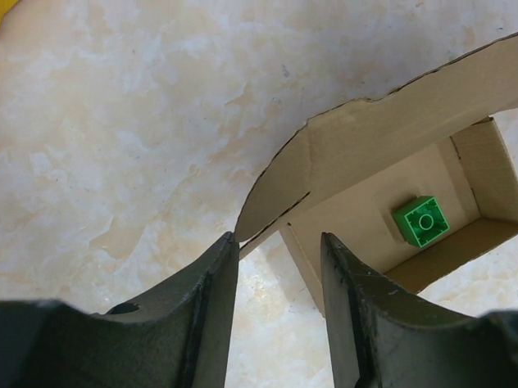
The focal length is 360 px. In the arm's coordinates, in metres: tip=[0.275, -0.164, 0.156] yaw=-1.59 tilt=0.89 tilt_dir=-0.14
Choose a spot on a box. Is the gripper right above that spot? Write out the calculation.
Box: pixel (338, 149)
Spot straight below the gripper: (253, 222)
Error right in the image ~ 0.018 m
Error up in the image ~ 0.036 m
Image right, in the arm's axes = (cos(yaw), sin(yaw)) = (cos(-1.59), sin(-1.59)) = (-0.019, -1.000)
Image up, in the arm's axes = (-sin(yaw), cos(yaw)) = (1.000, -0.019)
Move = error right * image right + error up * image up = 0.018 * (-0.019, -1.000) + 0.036 * (1.000, -0.019) = (0.036, -0.019) m
Target = tip + move = (0.275, -0.164) + (0.036, -0.019) = (0.311, -0.183) m
Distance to move = sqrt(0.036**2 + (-0.019)**2) = 0.041 m
Lined up (within 0.02 m)? 0.041 >= 0.02, so no
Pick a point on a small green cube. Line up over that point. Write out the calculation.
Small green cube: pixel (419, 217)
Spot straight below the gripper: (253, 222)
Error right in the image ~ 0.136 m
Error up in the image ~ 0.004 m
Image right, in the arm's axes = (cos(yaw), sin(yaw)) = (cos(-1.59), sin(-1.59)) = (-0.019, -1.000)
Image up, in the arm's axes = (-sin(yaw), cos(yaw)) = (1.000, -0.019)
Move = error right * image right + error up * image up = 0.136 * (-0.019, -1.000) + 0.004 * (1.000, -0.019) = (0.001, -0.136) m
Target = tip + move = (0.275, -0.164) + (0.001, -0.136) = (0.276, -0.300) m
Distance to move = sqrt(0.001**2 + (-0.136)**2) = 0.136 m
Already lined up (within 0.02 m)? 0.136 >= 0.02, so no
